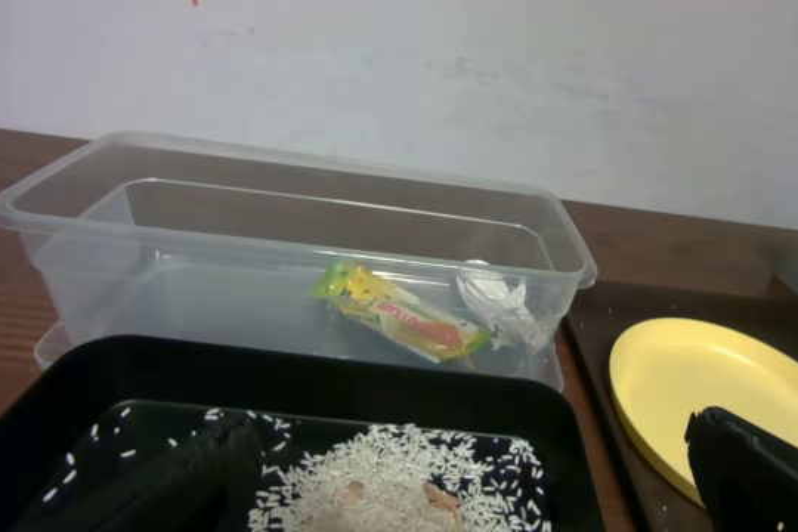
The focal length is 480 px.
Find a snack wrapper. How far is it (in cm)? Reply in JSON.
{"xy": [373, 302], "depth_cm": 26.9}
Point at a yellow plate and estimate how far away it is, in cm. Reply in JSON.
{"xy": [689, 367], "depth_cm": 37.9}
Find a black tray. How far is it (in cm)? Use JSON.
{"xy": [139, 371], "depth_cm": 26.0}
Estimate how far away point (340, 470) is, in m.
0.254
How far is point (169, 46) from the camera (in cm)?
49.6
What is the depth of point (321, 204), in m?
0.364
